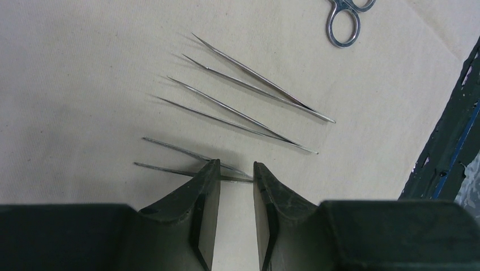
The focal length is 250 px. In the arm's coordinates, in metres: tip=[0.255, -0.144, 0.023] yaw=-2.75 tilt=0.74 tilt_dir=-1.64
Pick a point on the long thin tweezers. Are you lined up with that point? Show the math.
Long thin tweezers: at (244, 68)
Spot straight below the gripper: (229, 161)
Gap right in the image ~ 0.008 m
Gap up in the image ~ 0.058 m
Image right, in the arm's axes = (cos(yaw), sin(yaw)) = (cos(-2.75), sin(-2.75)) = (-0.924, -0.382)
Image up, in the arm's axes = (-sin(yaw), cos(yaw)) = (0.382, -0.924)
Move = gap right * image right + gap up * image up = 0.008 * (-0.924, -0.382) + 0.058 * (0.382, -0.924) = (0.015, -0.057) m
Goal = tip + move = (0.255, -0.144) + (0.015, -0.057) = (0.270, -0.201) m
Length of the move = sqrt(0.015**2 + (-0.057)**2) = 0.059 m
Lined up (within 0.02 m)? 0.059 >= 0.02, so no
